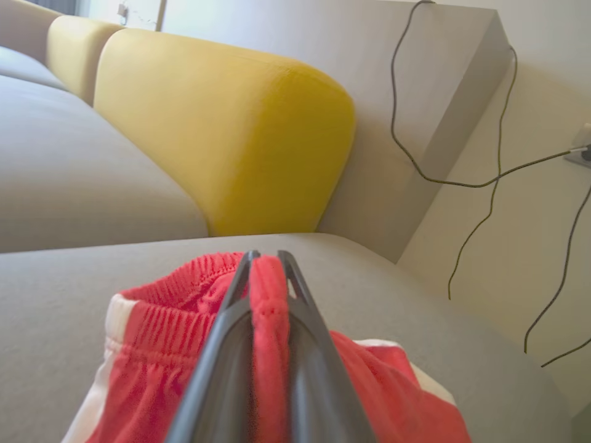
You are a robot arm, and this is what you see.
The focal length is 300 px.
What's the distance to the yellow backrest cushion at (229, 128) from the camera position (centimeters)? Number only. 64.2
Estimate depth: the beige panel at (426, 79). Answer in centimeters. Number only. 69.6
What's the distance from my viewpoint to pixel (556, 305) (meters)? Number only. 0.703
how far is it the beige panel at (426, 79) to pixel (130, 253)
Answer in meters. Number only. 0.695
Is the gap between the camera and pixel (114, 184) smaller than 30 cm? no
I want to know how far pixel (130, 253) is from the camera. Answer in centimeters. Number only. 32.8
